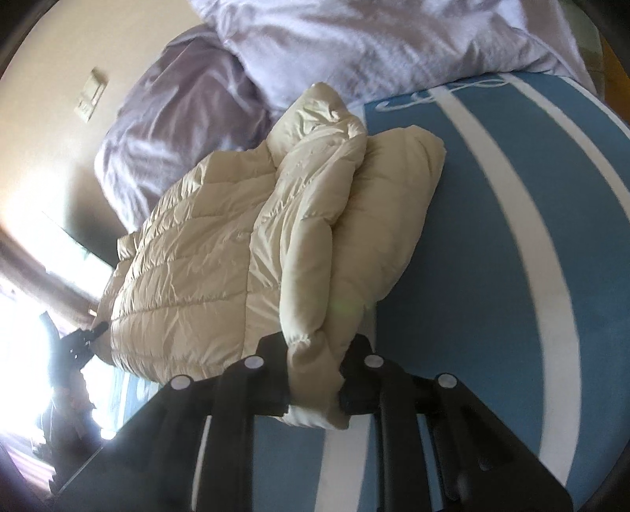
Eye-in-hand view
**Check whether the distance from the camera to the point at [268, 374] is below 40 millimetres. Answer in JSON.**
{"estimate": false}

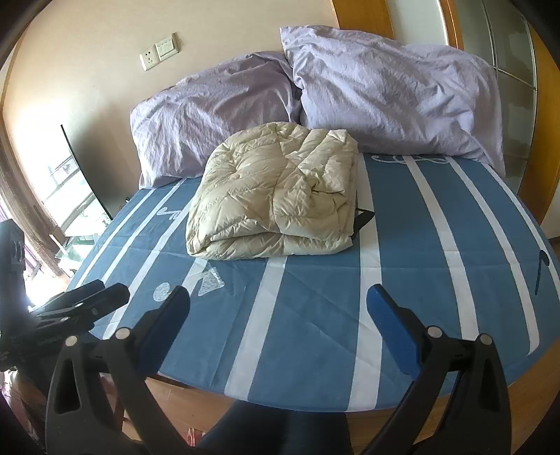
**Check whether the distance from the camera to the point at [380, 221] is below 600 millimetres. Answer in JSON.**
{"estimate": true}

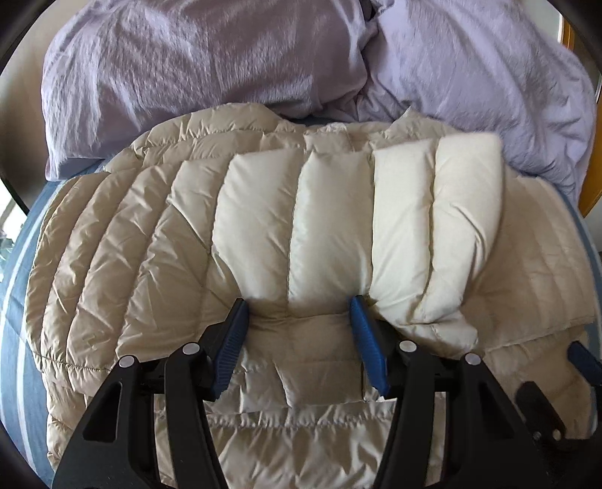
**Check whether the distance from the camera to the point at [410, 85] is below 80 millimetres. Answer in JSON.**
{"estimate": false}

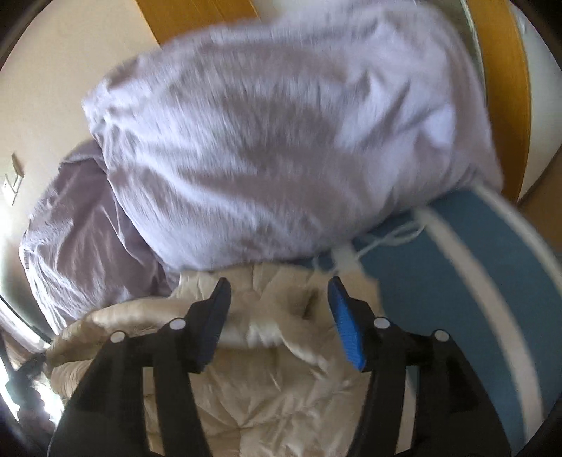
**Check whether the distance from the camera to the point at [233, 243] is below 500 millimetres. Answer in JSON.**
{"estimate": true}

